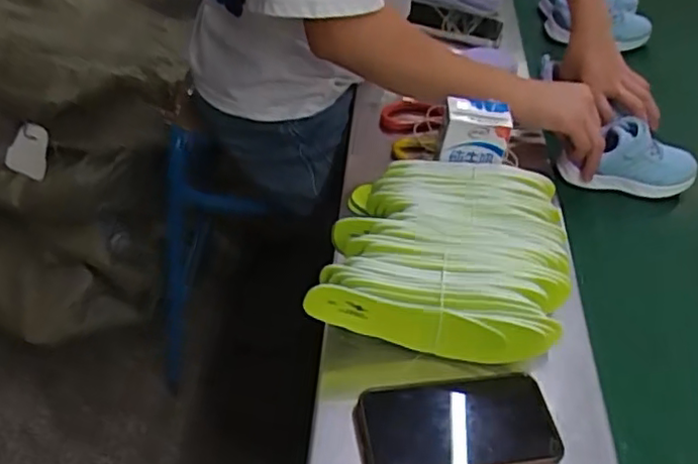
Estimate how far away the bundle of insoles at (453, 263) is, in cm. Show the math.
Endpoints: (306, 293), (570, 292)
True size ≈ 23.8 cm
Size in the image = √((570 - 306)² + (293 - 292)²) = 264 px
Focal length ≈ 650 px
Distance = focal length · true size / size in the image = 650 · 23.8 / 264 = 58.6 cm
